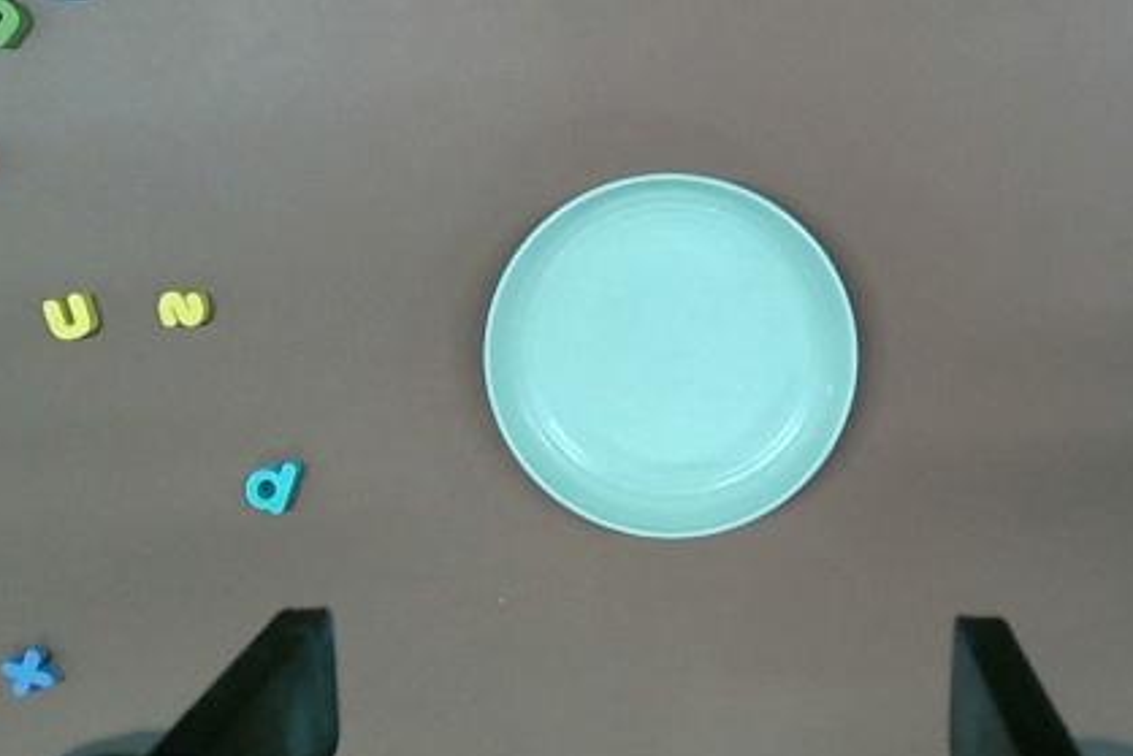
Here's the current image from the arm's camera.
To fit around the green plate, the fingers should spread 200 mm.
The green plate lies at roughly 576 mm from the camera.
